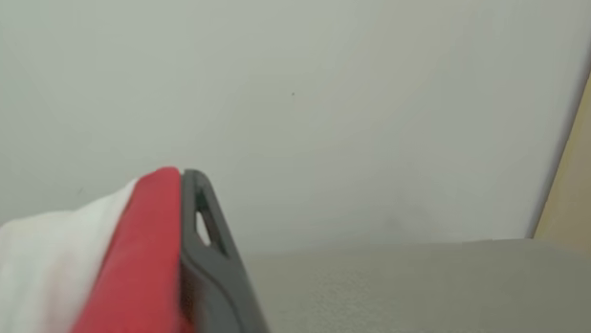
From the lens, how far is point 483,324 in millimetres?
562

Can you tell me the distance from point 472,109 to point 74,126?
841mm

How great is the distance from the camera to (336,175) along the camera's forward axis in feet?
3.162

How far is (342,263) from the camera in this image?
0.639 metres

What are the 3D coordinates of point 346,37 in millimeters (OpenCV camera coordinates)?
(84, -233, 879)

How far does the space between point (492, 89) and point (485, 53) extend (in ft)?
0.288

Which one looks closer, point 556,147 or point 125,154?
point 125,154

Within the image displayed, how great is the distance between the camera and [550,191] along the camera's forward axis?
4.368ft

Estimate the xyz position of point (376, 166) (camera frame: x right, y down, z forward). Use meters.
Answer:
(0.153, 0.000, 1.014)

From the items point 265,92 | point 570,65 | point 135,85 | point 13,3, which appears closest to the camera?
point 13,3

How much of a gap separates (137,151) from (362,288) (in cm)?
40.0

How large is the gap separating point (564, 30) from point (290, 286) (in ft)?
3.223

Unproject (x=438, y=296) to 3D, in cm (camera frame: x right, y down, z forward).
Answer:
(16.1, 15.3, 60.4)

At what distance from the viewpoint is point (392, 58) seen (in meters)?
0.949

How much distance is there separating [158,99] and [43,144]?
193 millimetres

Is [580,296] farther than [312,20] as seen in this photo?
No

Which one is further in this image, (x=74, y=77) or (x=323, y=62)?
(x=323, y=62)

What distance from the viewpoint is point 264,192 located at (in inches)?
34.84

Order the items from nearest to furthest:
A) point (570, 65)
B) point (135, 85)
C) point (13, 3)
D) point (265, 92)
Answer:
point (13, 3) < point (135, 85) < point (265, 92) < point (570, 65)

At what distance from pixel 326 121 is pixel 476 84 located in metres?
0.378

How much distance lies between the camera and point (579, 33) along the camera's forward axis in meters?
1.218

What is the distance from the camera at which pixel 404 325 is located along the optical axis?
519mm

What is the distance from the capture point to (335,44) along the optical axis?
87.1 centimetres
